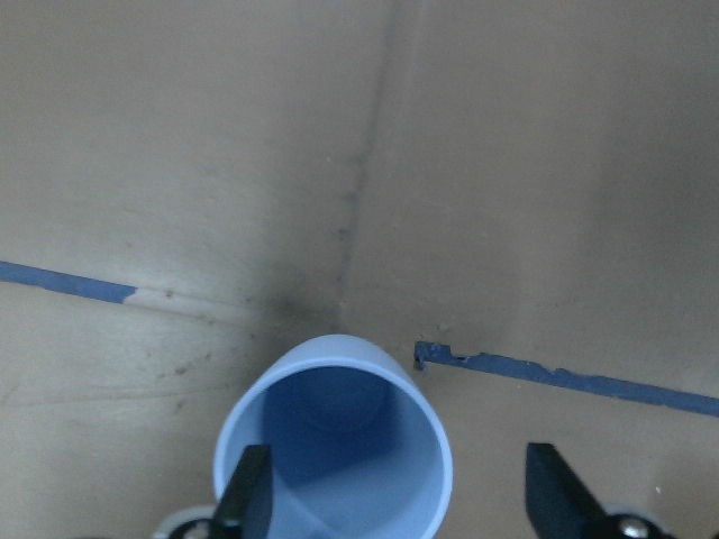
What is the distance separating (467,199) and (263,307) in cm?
12.0

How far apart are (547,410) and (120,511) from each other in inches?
9.29

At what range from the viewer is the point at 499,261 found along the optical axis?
271mm

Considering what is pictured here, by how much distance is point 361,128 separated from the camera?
26.5 centimetres

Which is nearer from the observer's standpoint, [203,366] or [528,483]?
[528,483]

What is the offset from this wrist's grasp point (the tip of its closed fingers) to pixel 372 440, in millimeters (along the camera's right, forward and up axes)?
(-8, 95, -26)

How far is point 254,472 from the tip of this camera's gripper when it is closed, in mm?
46

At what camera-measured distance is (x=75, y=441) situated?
27.7 centimetres

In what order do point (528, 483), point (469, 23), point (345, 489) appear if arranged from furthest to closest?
point (469, 23) → point (345, 489) → point (528, 483)

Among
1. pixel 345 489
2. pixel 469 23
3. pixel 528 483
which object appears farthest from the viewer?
pixel 469 23

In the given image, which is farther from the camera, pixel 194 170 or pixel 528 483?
pixel 194 170

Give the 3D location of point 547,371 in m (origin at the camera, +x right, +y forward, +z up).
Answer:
(0.097, 0.275, -0.054)

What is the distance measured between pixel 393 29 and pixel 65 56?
6.54 inches

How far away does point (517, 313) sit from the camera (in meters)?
0.273

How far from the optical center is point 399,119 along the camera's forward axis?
0.265m

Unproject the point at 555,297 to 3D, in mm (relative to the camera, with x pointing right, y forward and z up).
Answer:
(100, 272, -15)

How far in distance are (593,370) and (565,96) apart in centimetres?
14.3

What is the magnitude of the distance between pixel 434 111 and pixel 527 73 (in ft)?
0.167

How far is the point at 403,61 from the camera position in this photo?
0.263 m

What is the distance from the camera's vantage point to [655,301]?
273 mm

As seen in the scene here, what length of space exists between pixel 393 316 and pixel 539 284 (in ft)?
0.256

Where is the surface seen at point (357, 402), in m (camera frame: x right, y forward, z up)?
(-0.003, 0.270, -0.070)

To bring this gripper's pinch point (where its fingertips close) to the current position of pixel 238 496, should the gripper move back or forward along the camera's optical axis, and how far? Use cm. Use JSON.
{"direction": "back", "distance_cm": 2.9}

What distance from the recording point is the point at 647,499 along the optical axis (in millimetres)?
281

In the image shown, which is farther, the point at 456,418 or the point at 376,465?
the point at 456,418

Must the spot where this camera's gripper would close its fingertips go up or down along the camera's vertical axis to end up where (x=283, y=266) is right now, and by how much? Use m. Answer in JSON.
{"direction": "up", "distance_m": 0.060}

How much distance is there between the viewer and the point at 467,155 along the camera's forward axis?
0.266m
